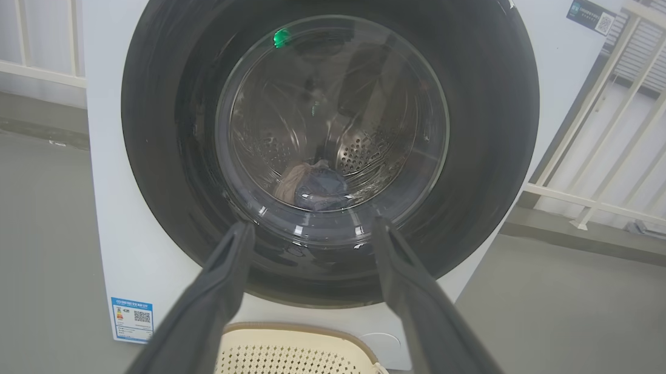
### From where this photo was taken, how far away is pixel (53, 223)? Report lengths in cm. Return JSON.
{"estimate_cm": 72.7}

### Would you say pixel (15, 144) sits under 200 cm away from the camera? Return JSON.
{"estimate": true}

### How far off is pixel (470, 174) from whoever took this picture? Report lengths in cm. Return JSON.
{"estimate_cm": 37.3}

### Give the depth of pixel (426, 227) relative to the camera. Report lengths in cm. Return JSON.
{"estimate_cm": 41.4}

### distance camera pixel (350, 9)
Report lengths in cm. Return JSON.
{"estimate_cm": 29.0}

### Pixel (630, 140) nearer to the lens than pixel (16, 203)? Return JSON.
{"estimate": false}

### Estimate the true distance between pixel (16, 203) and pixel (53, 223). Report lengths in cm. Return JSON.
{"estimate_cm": 14.0}

